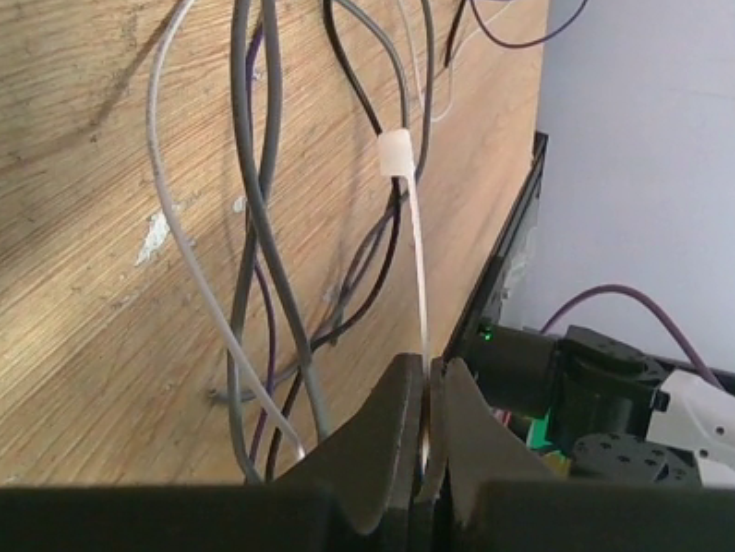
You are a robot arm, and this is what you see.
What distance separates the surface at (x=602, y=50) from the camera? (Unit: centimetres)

approx. 67.7 cm

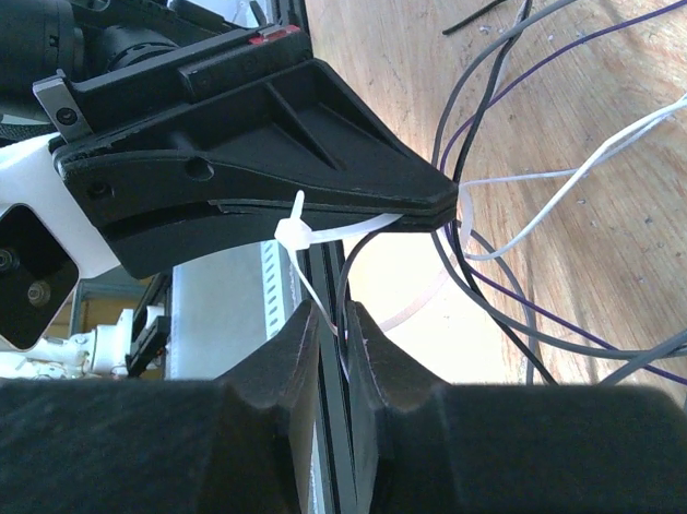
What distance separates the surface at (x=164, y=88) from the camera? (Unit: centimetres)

approx. 14.2 cm

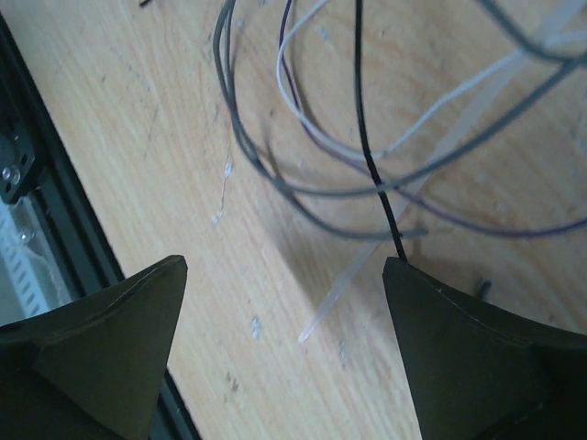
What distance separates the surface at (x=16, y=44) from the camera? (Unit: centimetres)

approx. 30.1 cm

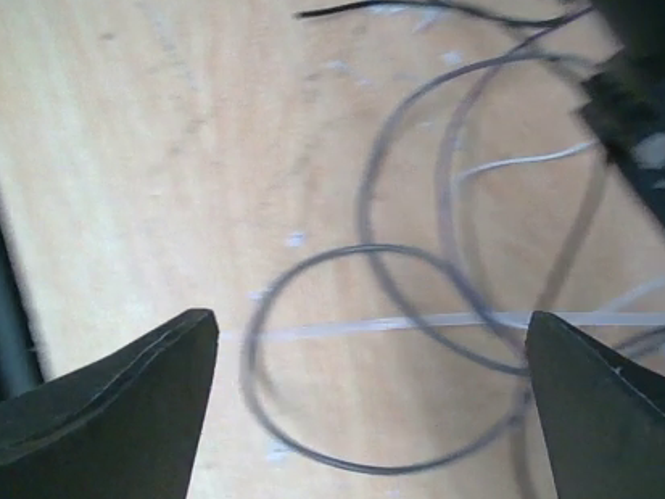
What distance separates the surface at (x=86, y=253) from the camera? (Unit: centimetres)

approx. 27.7 cm

